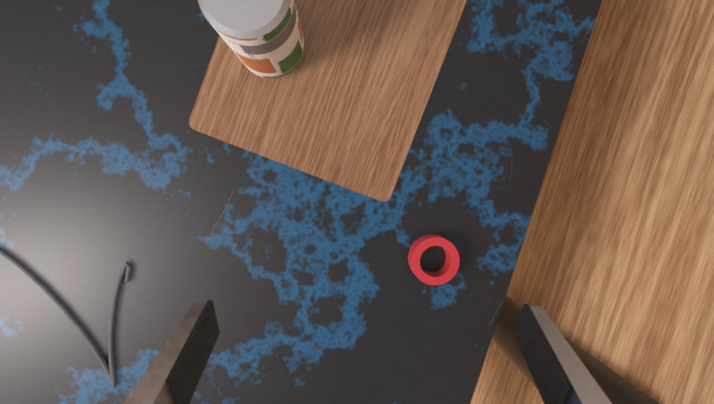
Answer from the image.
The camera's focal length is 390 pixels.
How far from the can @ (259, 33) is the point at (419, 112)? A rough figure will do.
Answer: Approximately 187 millimetres.
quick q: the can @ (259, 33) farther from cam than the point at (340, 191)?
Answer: no
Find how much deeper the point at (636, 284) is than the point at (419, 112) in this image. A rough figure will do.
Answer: About 104 millimetres further away.
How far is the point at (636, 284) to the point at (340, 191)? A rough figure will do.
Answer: About 409 millimetres.
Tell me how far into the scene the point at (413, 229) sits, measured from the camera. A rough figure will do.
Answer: It's roughly 416 millimetres from the lens.
